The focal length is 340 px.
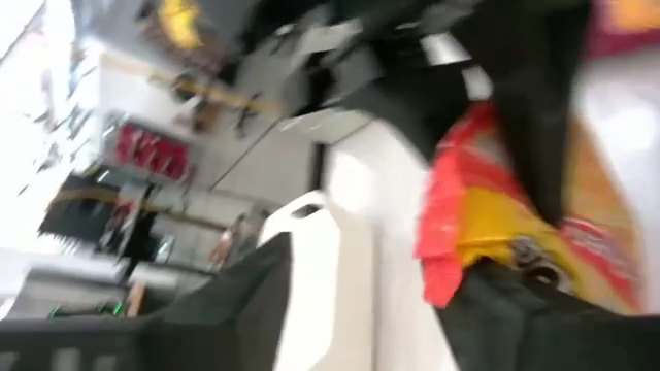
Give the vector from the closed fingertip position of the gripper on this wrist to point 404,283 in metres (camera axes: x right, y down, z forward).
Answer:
(0.059, 0.072, 0.208)

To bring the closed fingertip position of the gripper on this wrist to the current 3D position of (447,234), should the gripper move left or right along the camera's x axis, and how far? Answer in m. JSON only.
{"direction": "right", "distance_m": 0.020}

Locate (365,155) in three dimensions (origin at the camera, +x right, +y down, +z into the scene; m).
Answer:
(0.044, -0.045, 0.446)

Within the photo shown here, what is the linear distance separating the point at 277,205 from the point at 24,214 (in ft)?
10.746

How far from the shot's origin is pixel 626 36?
0.206 meters

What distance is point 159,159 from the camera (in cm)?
484.7

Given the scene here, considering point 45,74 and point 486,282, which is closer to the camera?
point 486,282

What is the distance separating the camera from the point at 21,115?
391.2cm

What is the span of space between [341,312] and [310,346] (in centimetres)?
12.6

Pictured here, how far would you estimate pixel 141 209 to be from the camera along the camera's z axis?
2.522 m

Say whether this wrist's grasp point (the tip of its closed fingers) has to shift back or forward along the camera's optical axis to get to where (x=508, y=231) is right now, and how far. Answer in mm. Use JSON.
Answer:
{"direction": "back", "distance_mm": 21}

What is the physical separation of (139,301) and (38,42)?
13.209 feet

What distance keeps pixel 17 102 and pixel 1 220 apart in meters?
1.384

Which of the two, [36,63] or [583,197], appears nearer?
[583,197]

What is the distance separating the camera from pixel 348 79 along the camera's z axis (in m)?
0.131

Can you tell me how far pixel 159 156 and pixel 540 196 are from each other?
5.429 metres

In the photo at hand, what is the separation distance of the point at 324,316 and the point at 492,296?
13.88 inches

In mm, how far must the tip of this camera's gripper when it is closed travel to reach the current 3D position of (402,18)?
79

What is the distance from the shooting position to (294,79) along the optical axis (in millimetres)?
152

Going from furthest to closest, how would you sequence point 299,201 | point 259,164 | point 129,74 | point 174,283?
point 129,74
point 259,164
point 174,283
point 299,201

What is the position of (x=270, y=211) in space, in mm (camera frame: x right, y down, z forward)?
(-517, 192, 2792)

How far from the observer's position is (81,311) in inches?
95.89

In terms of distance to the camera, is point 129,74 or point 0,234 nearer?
point 0,234

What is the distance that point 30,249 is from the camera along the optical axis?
375.7 cm

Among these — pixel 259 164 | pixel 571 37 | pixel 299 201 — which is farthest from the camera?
pixel 259 164

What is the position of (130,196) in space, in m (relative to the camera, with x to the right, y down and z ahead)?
(-1.552, 0.058, 2.546)

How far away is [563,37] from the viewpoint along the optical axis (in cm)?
10.0
